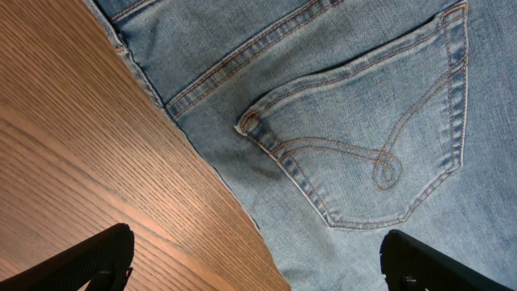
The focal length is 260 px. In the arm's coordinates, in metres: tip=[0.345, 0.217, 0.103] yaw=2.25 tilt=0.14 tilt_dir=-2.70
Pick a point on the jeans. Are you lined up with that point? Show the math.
Jeans: at (340, 99)
Where the gripper would land: (253, 145)
Offset right in the picture ≈ 0.062 m
Offset up in the picture ≈ 0.034 m
Picture right, in the arm's axes = (cos(yaw), sin(yaw)) = (cos(2.25), sin(2.25)) = (-0.628, 0.778)
Picture up, in the arm's axes = (-sin(yaw), cos(yaw)) = (-0.778, -0.628)
Move = offset right × picture right + offset up × picture up = 0.062 × (-0.628, 0.778) + 0.034 × (-0.778, -0.628) = (-0.065, 0.027) m
Goal = tip + move = (0.345, 0.217) + (-0.065, 0.027) = (0.280, 0.244) m
Length of the move = √((-0.065)² + 0.027²) = 0.070 m
Lined up (within 0.02 m)? 0.070 ≥ 0.02, so no
